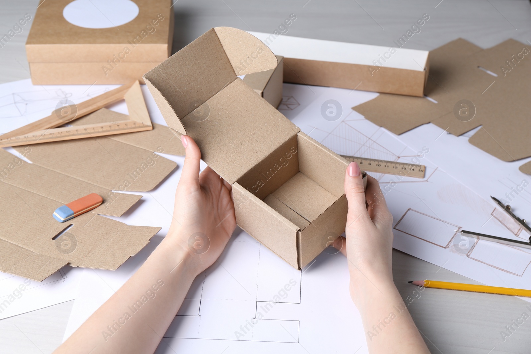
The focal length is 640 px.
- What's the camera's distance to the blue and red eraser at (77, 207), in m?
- About 0.664 m
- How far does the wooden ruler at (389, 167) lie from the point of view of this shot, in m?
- About 0.709 m
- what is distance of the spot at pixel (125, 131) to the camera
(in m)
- About 0.754 m
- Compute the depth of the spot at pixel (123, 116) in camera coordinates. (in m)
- About 0.782 m
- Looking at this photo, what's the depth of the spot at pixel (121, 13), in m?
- About 0.839 m
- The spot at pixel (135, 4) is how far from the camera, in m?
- About 0.851 m
